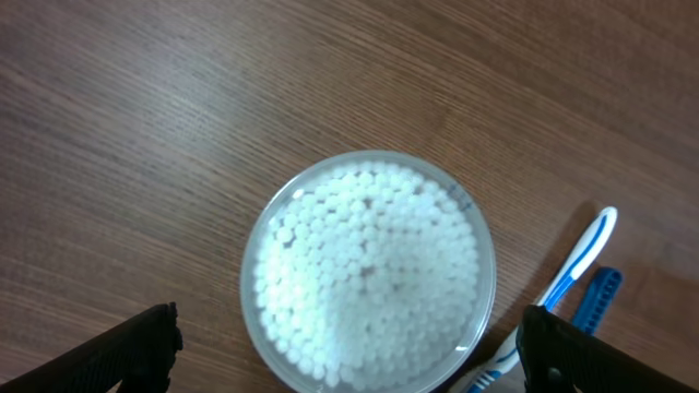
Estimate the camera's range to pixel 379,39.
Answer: Its depth is about 7.6in.
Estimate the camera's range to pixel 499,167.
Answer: Its depth is about 8.1in.
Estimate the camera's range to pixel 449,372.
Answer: Its depth is about 4.7in.
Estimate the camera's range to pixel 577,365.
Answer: Its depth is about 2.8in.
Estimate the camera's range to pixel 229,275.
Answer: Its depth is about 7.2in.
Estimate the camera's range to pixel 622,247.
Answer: Its depth is about 8.6in.
